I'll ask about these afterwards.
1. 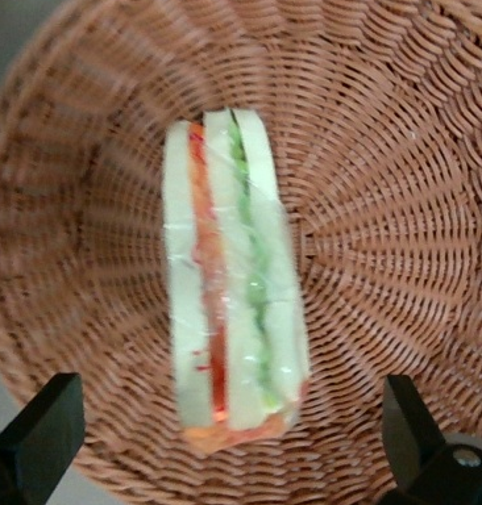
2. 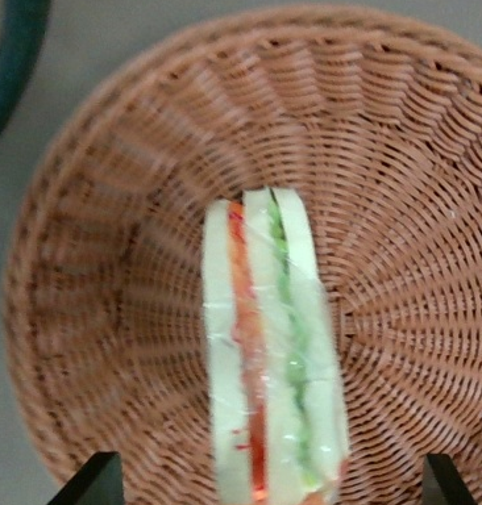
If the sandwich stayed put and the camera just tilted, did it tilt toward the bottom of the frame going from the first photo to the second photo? No
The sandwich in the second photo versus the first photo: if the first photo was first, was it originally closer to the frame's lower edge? No
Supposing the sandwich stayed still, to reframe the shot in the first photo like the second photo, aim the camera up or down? Up
